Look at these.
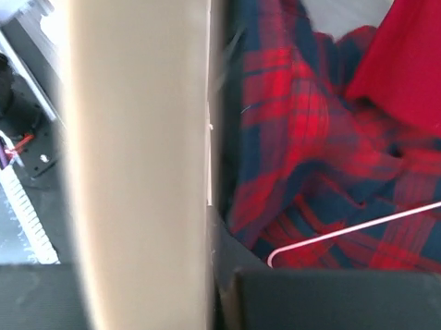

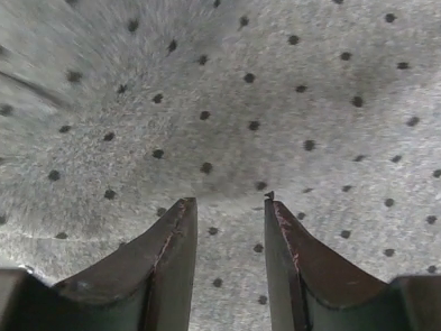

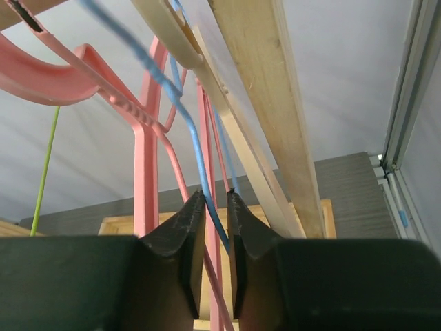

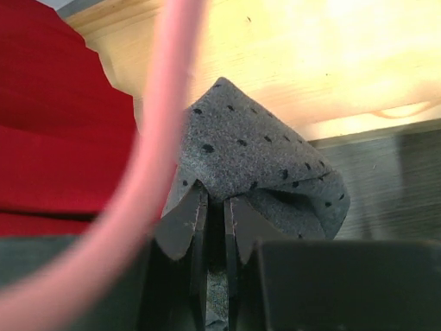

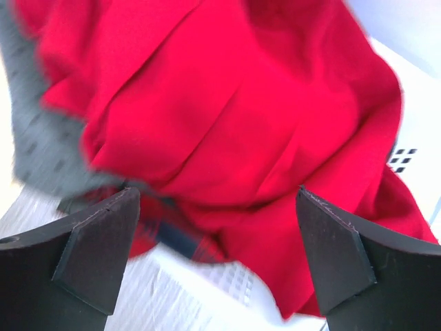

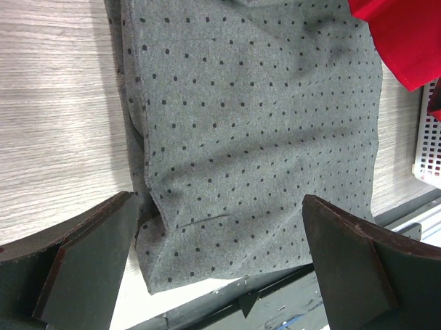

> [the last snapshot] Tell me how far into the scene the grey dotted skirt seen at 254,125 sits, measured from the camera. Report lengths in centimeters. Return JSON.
{"answer_cm": 31.4}
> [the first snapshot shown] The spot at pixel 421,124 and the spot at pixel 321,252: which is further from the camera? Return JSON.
{"answer": "spot at pixel 321,252"}
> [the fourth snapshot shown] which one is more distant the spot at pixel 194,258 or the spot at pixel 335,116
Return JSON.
{"answer": "spot at pixel 335,116"}
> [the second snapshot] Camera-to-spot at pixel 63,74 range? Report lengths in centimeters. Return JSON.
{"answer_cm": 14.7}
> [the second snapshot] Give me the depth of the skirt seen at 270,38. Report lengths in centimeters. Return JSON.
{"answer_cm": 16.4}
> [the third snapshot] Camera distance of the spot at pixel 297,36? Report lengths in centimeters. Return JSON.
{"answer_cm": 37.0}
